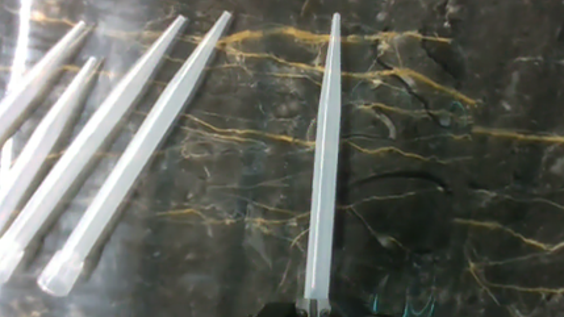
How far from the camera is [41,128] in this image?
28.1cm

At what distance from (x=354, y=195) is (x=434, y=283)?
54 mm

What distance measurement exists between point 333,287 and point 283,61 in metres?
0.10

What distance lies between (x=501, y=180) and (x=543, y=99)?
0.128 ft

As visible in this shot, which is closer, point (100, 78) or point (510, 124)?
point (510, 124)

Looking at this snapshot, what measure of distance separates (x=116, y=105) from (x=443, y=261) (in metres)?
0.16

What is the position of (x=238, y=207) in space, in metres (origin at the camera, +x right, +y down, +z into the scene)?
(-0.020, 0.022, 0.274)

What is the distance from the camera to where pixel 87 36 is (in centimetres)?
27.1

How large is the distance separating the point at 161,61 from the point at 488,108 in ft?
0.48

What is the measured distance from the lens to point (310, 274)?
0.27m

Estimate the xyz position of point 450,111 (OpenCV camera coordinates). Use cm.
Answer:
(7.3, -2.0, 25.2)

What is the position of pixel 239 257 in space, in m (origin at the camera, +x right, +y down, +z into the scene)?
(-0.019, 0.045, 0.277)

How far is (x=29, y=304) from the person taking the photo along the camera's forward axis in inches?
11.70

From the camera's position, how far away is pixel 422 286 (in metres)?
0.27

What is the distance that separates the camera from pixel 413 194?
26.1cm

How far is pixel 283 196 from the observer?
0.27 m

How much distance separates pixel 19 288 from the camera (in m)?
0.30

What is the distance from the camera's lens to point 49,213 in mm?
286

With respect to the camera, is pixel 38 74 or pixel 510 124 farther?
pixel 38 74

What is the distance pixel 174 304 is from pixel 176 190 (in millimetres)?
55
